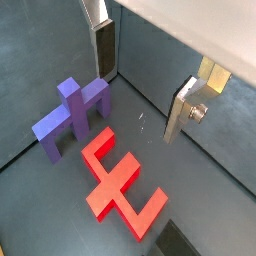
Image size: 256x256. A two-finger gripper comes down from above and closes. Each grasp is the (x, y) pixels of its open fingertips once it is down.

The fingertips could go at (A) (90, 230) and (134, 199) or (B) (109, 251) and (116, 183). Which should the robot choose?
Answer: A

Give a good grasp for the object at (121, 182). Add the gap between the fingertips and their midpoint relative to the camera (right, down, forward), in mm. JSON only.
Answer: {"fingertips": [[107, 166], [135, 199]], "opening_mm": 71, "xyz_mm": [-8, 74, 294]}

